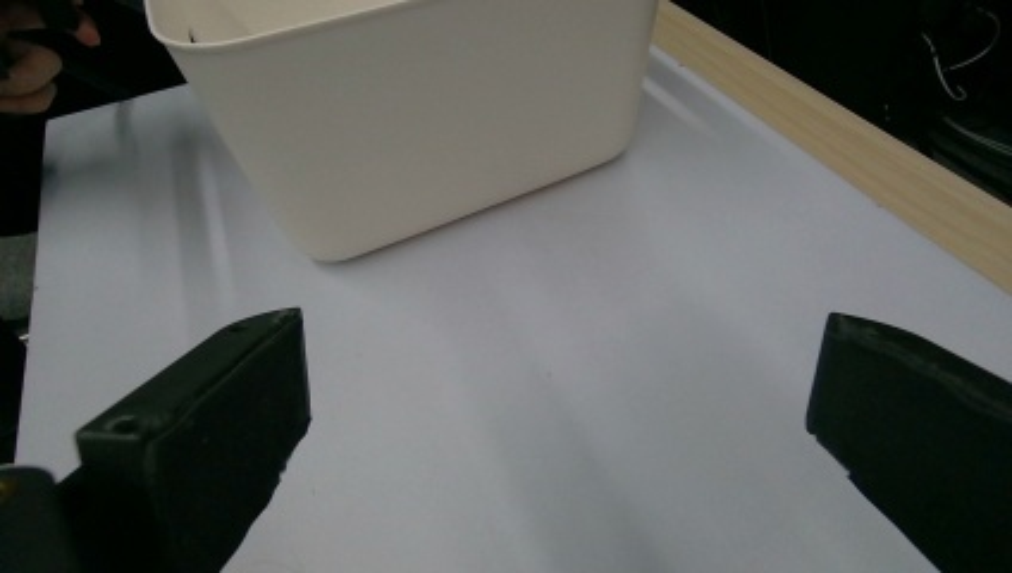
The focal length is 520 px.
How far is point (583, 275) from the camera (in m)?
0.306
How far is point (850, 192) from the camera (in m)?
0.339
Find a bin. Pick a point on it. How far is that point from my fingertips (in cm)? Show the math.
Where the fingertips would meet: pixel (545, 326), depth ≈ 11.2 cm
Bin: pixel (402, 111), depth ≈ 25.4 cm
Ahead = object depth − fingertip depth = 25.4 − 11.2 = 14.2 cm
Right of the fingertips ≈ -5.9 cm
Down from the fingertips ≈ -9.5 cm
Distance = √(ahead² + right² + down²) = √(14.2² + (-5.9)² + (-9.5)²) = 18.1 cm
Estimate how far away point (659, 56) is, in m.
0.452
